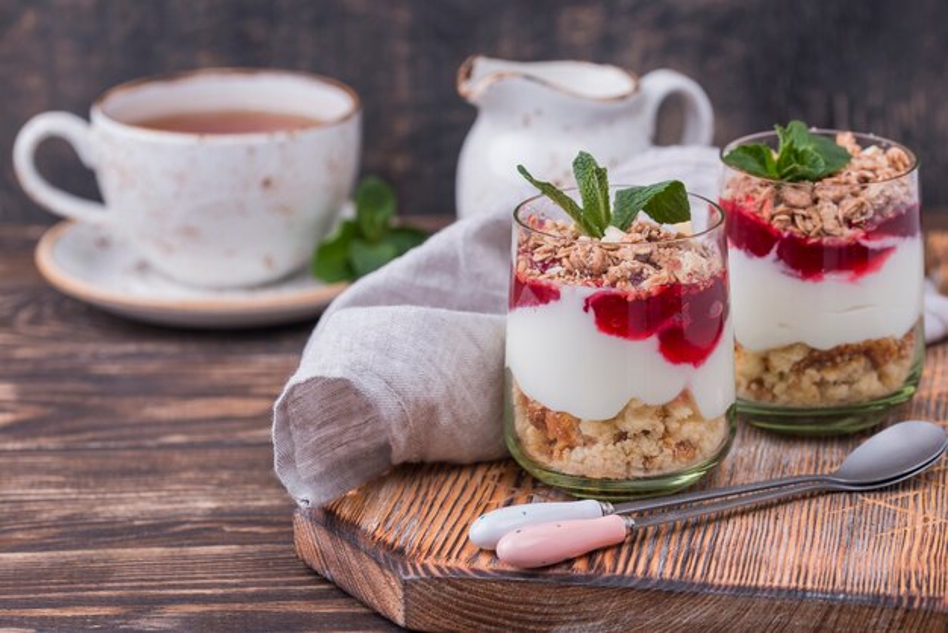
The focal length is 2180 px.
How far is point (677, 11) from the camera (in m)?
0.993
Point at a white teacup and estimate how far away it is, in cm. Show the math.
Position in the image: (211, 171)
Edges: (17, 171), (356, 171)
Apparent span = 356 − 17 = 339 px
Actual span ≈ 14.0 cm
Distance from the camera = focal length × actual span ÷ apparent span = 2180 × 14.0 ÷ 339 = 90.0 cm
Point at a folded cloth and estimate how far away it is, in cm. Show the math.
Position in the image: (432, 352)
Edges: (277, 447), (718, 174)
Apparent span = √((718 − 277)² + (447 − 174)²) = 519 px
Actual span ≈ 16.9 cm
Distance from the camera = focal length × actual span ÷ apparent span = 2180 × 16.9 ÷ 519 = 71.0 cm
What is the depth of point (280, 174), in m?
0.886
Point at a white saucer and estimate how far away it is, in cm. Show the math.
Position in the image: (164, 297)
Edges: (37, 261), (315, 315)
Apparent span = √((315 − 37)² + (315 − 261)²) = 283 px
Actual span ≈ 11.7 cm
Distance from the camera = focal length × actual span ÷ apparent span = 2180 × 11.7 ÷ 283 = 90.1 cm
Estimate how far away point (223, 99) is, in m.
0.951
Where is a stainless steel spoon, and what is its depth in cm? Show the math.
Position in the image: (621, 527)
Edges: (497, 551), (936, 461)
Apparent span = √((936 − 497)² + (551 − 461)²) = 448 px
Actual span ≈ 13.3 cm
Distance from the camera = focal length × actual span ÷ apparent span = 2180 × 13.3 ÷ 448 = 64.7 cm
